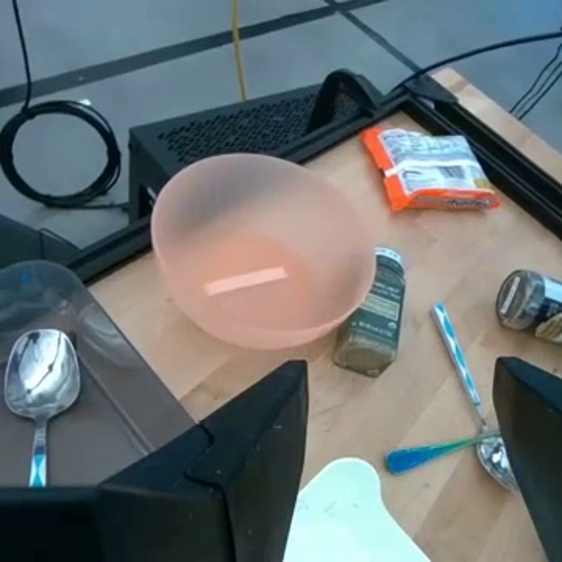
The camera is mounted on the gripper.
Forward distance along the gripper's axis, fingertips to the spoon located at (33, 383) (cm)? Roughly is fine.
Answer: 17 cm
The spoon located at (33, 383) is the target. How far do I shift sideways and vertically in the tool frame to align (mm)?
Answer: left by 207 mm; down by 107 mm
